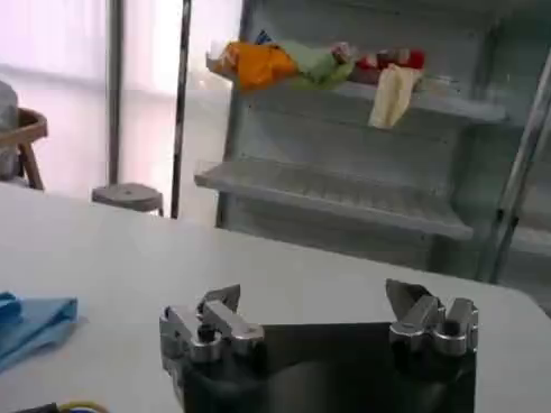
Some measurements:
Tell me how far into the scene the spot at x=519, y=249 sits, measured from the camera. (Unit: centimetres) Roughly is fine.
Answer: 103 cm
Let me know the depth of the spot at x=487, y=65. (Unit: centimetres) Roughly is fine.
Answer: 128 cm
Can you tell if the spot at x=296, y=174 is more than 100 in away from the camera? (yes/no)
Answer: no
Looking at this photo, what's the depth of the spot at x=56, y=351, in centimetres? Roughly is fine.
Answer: 35 cm
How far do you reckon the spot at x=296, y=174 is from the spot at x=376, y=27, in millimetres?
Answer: 616 mm
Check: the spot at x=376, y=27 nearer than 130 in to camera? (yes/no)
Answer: yes
